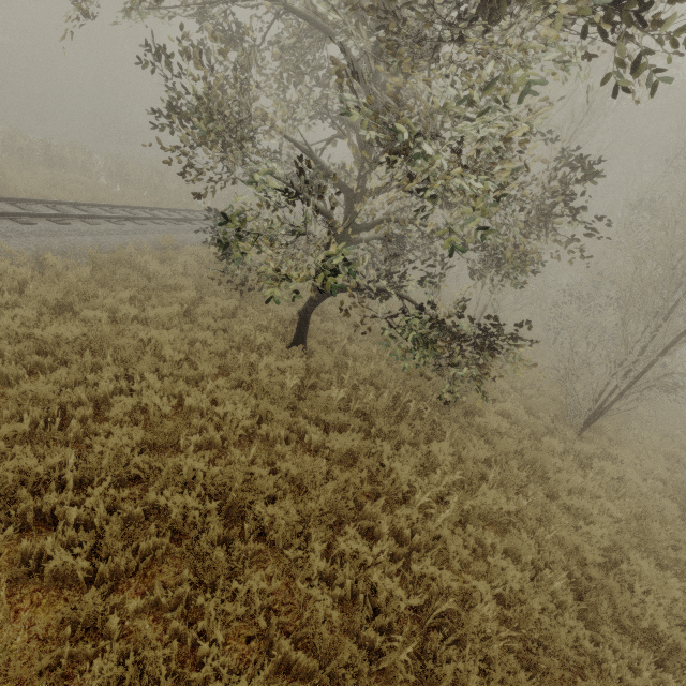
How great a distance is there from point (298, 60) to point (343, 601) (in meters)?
10.2

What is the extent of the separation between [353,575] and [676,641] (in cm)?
434

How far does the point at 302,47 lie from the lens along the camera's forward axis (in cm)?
923

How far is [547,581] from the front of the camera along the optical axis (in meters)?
4.95

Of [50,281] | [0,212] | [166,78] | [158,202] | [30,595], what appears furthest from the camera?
[158,202]

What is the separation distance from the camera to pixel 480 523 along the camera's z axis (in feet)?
18.7

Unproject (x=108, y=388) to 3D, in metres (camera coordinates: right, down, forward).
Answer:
(-3.89, 0.76, 5.70)

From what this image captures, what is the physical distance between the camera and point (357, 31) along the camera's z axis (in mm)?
5488

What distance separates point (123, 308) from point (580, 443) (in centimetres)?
1176

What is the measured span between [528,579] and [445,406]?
459 cm

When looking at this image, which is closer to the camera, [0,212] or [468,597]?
[468,597]

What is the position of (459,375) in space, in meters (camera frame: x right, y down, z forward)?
(2.46, 0.69, 7.25)

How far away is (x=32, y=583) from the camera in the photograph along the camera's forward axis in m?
3.42

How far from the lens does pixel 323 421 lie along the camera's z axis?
269 inches

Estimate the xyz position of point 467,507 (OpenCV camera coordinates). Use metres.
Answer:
(1.97, 2.59, 5.41)

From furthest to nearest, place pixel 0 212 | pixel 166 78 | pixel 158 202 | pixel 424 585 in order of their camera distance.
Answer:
pixel 158 202, pixel 0 212, pixel 166 78, pixel 424 585

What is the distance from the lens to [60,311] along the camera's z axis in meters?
7.64

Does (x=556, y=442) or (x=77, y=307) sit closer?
(x=77, y=307)

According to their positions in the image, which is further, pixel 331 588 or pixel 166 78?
pixel 166 78

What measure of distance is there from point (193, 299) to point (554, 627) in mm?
10196

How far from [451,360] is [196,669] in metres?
6.36

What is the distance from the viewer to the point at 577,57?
3.18 m

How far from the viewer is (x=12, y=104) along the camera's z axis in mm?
33312
